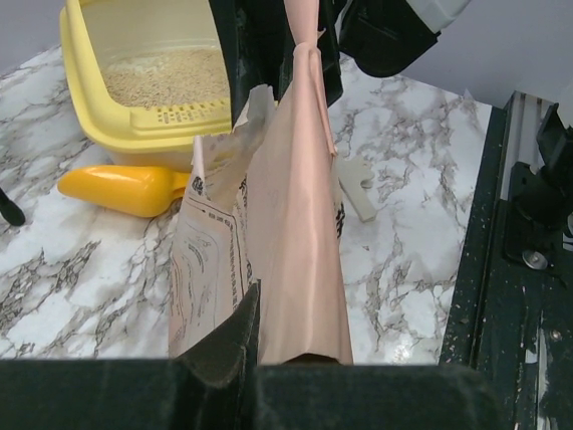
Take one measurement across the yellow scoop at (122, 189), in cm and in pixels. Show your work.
Real span ≈ 4.8 cm
Opposite edges: (122, 210), (123, 165)
Span in the image = √((123 - 122)² + (210 - 165)²) = 45 px
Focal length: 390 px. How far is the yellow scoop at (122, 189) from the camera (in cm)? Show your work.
Distance from the camera = focal length · real span / span in the image = 390 · 4.8 / 45 = 41.6 cm
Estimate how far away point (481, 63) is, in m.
0.70
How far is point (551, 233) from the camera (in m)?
0.50
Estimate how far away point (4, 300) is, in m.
0.38
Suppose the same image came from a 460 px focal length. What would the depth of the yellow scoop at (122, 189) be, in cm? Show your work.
Distance from the camera = focal length · real span / span in the image = 460 · 4.8 / 45 = 49.1 cm
